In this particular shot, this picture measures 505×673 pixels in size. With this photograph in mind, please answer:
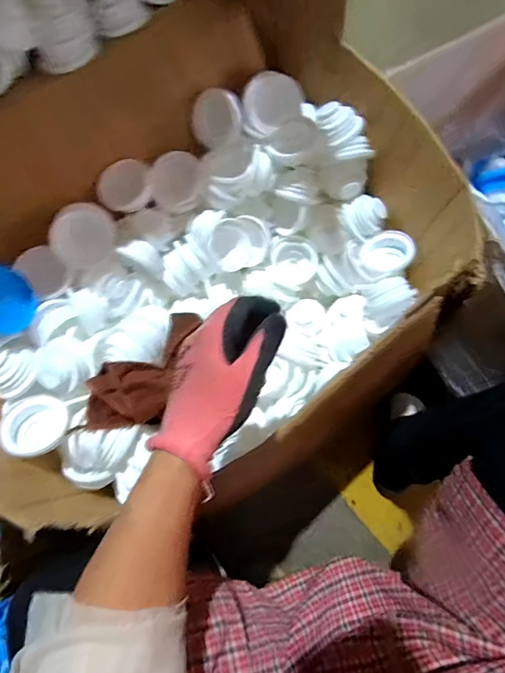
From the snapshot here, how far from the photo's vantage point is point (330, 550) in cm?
71.5

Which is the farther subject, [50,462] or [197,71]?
[197,71]

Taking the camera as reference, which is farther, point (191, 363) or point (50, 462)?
point (50, 462)

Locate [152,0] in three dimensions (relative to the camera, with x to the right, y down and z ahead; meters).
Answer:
(-0.123, -0.412, 0.502)

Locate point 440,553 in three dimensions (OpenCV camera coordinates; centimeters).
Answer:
(19.5, 22.6, 42.4)

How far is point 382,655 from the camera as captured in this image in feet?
1.197

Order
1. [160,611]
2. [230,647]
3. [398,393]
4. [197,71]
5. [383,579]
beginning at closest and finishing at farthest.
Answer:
[160,611]
[230,647]
[383,579]
[197,71]
[398,393]

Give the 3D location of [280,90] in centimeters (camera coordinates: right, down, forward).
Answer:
(3.9, -33.5, 55.5)

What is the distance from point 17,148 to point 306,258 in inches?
17.00

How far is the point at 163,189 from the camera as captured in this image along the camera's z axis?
57.0 cm

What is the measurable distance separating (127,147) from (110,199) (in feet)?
0.386

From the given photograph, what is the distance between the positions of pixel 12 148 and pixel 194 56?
28.3 centimetres

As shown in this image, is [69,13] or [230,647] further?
[69,13]

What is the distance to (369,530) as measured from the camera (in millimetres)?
725

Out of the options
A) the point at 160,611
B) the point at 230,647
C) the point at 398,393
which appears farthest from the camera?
the point at 398,393

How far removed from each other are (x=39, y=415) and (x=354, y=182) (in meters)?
0.524

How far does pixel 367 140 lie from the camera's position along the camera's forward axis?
1.846 feet

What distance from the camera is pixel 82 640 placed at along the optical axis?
0.833ft

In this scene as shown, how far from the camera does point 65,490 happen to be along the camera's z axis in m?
0.496

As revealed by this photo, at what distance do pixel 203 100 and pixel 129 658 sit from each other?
0.592m

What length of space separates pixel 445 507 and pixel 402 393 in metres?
0.317

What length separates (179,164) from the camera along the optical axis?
1.849ft

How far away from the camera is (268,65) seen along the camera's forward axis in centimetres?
58.2
